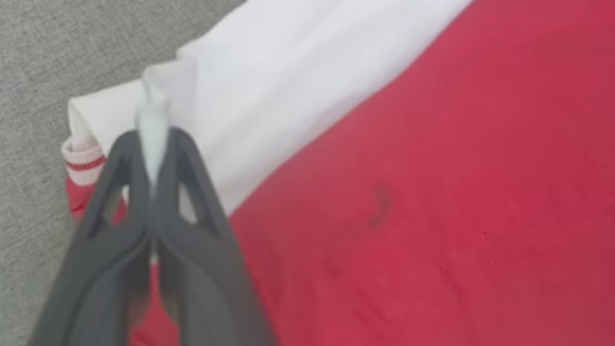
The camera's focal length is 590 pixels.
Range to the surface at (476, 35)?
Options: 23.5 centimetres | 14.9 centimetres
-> 23.5 centimetres
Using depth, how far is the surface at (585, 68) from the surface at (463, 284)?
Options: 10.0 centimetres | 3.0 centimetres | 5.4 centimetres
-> 10.0 centimetres
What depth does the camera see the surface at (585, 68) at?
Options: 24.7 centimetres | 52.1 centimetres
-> 24.7 centimetres
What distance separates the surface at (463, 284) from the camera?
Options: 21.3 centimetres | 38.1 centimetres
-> 21.3 centimetres
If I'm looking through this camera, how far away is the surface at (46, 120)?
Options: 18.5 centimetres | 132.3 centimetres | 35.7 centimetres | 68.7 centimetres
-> 18.5 centimetres
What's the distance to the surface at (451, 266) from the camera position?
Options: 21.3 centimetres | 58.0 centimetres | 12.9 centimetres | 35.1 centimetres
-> 21.3 centimetres
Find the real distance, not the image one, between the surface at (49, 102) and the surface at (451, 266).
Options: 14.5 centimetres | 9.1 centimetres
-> 14.5 centimetres
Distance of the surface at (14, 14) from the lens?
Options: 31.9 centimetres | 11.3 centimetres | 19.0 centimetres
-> 19.0 centimetres
